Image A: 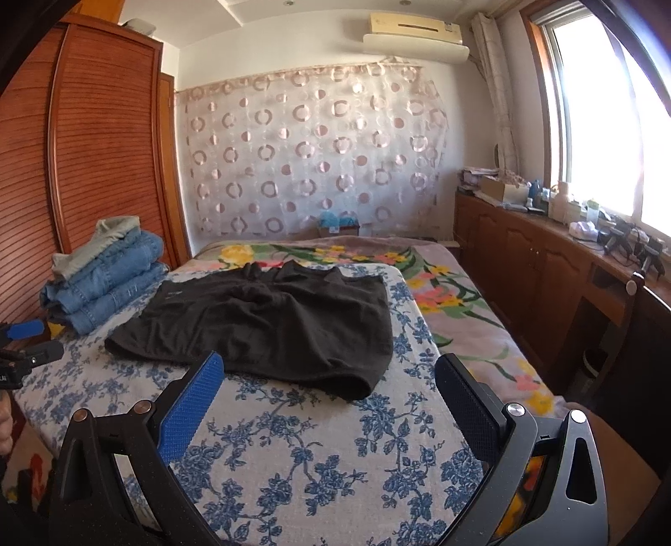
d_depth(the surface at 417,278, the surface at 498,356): 475 millimetres
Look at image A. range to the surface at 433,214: 2031 millimetres
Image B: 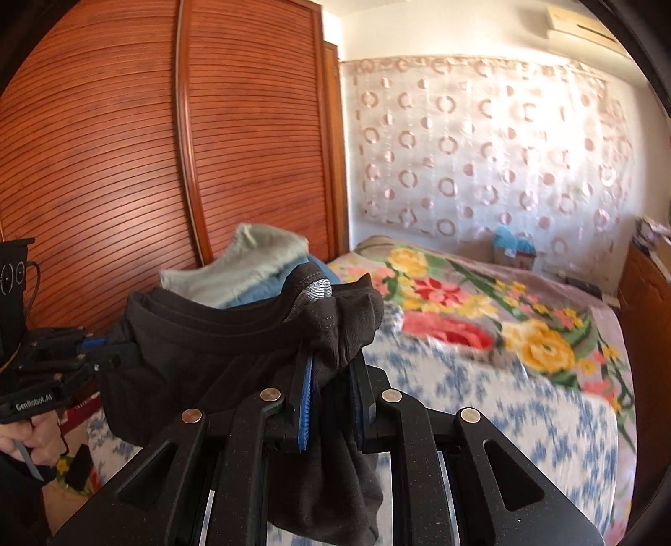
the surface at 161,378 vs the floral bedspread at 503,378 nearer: The surface at 161,378
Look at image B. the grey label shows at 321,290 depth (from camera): 122 millimetres
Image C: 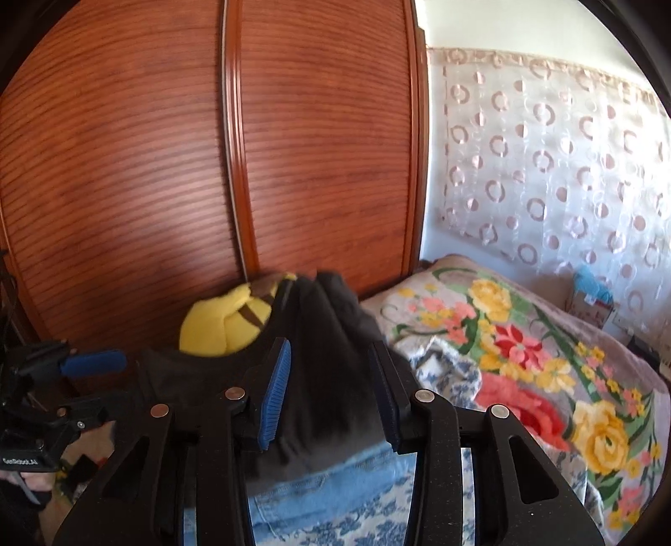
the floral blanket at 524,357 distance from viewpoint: 634 millimetres
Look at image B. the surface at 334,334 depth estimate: 107 millimetres
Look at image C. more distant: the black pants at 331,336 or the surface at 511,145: The surface at 511,145
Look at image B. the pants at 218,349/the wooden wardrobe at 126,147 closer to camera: The pants
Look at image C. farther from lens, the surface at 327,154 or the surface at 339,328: The surface at 327,154
